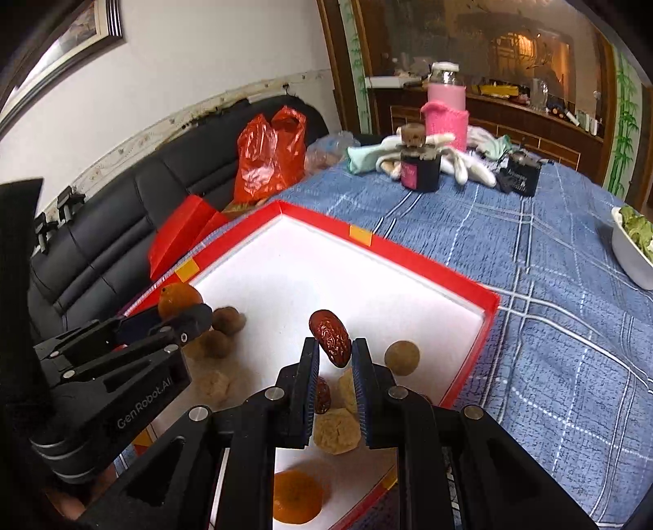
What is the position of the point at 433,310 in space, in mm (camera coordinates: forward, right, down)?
(185, 79, 23)

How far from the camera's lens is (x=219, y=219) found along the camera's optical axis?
72.6 cm

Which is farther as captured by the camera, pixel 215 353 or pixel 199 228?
pixel 199 228

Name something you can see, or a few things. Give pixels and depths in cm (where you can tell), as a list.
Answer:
- tray (412, 255): 20.0 cm
- dark red date (330, 338): 12.0 cm
- blue checked tablecloth (551, 285)

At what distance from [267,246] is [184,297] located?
0.444 ft

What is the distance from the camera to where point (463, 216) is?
0.867ft

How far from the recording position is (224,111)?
96.4cm

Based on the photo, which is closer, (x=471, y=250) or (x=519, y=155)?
(x=471, y=250)

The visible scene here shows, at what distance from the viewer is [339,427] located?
12.3 cm

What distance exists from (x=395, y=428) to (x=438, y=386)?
0.098 metres

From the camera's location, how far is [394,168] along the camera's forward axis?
0.339 metres

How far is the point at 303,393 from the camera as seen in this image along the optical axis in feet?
0.256

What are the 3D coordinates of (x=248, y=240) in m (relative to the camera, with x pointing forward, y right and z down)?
(0.281, -0.099, -0.047)

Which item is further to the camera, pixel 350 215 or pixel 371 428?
pixel 350 215

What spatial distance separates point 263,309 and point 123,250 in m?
0.963

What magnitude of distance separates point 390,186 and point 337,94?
1404 mm

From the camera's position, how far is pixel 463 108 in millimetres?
310

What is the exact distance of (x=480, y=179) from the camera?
291 mm
